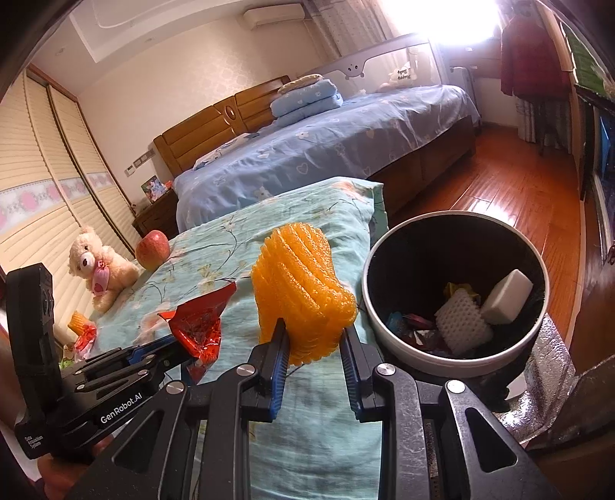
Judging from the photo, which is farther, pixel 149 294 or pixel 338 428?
pixel 149 294

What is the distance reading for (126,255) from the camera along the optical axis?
1410 millimetres

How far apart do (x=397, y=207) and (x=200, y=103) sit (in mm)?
2411

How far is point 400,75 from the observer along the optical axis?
4.328 feet

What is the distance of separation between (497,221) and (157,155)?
276.3 centimetres

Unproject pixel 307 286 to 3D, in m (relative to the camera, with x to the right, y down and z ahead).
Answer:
(-0.002, 0.010, 0.104)

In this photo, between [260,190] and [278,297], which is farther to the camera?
[260,190]

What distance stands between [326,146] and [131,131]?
242.2cm

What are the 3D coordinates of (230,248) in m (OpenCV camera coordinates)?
(-0.134, -0.026, 0.373)

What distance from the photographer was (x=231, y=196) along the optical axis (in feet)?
1.975

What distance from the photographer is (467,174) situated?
1.124 meters

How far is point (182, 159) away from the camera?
2035mm

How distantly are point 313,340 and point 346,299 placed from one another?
2.3cm

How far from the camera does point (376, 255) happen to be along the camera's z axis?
0.841ft

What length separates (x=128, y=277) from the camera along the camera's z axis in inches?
18.59

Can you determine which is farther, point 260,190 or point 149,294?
point 260,190

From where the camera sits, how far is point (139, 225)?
71.66 inches

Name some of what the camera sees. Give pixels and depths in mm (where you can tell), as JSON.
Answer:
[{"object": "orange foam fruit net", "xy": [301, 292]}, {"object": "teddy bear", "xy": [95, 269]}, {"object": "round trash bin", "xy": [454, 361], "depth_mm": 138}]
